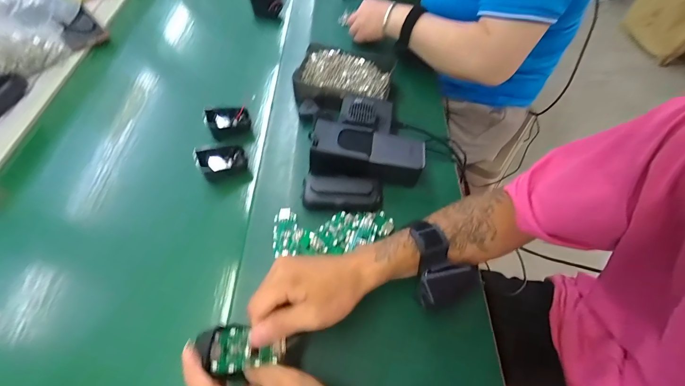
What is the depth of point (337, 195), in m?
0.412
